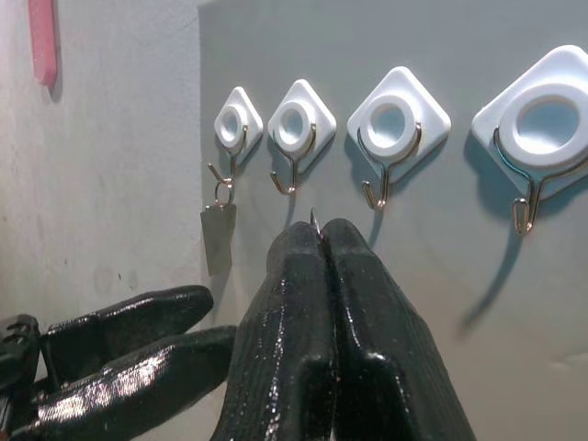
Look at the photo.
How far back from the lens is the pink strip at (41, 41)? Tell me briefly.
53.8 centimeters, roughly.
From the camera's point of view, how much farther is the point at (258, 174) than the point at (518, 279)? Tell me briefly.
Roughly 10.3 centimeters.
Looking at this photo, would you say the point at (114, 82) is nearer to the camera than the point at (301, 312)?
No.
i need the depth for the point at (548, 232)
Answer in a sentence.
The point at (548, 232) sits about 13.1 centimeters away.
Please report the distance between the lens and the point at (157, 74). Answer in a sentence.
I'd say 32.8 centimeters.
